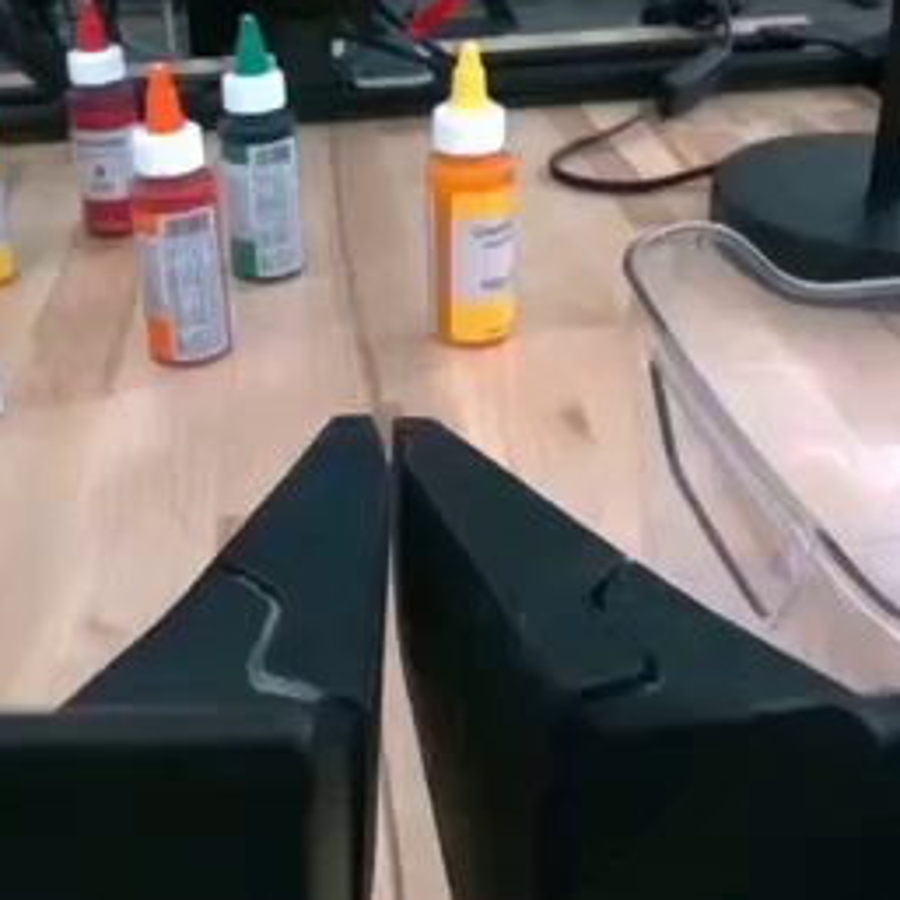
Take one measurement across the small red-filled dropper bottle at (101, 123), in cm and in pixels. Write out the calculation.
Actual size ≈ 11.2 cm
Edge pixels: (101, 12), (101, 232)
Size in the image = 232 - 12 = 220 px
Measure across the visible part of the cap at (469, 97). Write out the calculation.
Actual size ≈ 4.3 cm
Edge pixels: (469, 43), (469, 155)
Size in the image = 155 - 43 = 112 px
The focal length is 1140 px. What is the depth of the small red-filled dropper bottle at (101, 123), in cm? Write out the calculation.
Distance from the camera = focal length * actual size / size in the image = 1140 * 11.2 / 220 = 58.0 cm
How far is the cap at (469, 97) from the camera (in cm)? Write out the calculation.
Distance from the camera = focal length * actual size / size in the image = 1140 * 4.3 / 112 = 43.8 cm
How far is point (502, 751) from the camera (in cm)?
6.9
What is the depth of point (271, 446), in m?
0.411
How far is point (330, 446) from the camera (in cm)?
9.9
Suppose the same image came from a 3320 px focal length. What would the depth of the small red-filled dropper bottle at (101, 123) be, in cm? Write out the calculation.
Distance from the camera = focal length * actual size / size in the image = 3320 * 11.2 / 220 = 169.0 cm
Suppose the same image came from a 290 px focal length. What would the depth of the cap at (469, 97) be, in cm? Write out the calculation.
Distance from the camera = focal length * actual size / size in the image = 290 * 4.3 / 112 = 11.1 cm
